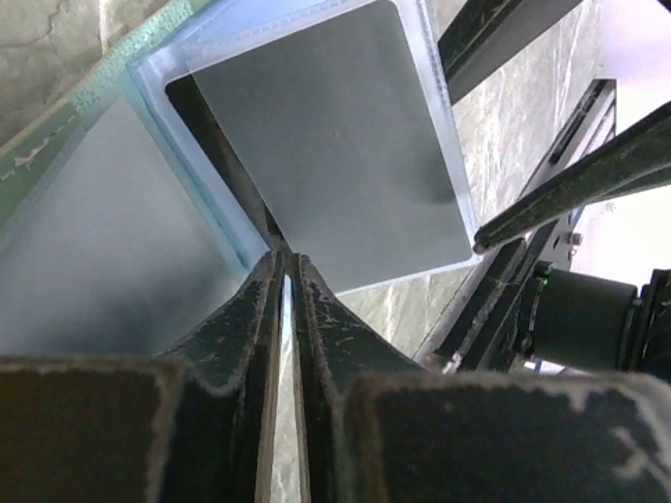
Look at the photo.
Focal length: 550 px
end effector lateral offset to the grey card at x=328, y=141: 0.7 centimetres to the right
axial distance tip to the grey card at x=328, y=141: 1.2 centimetres
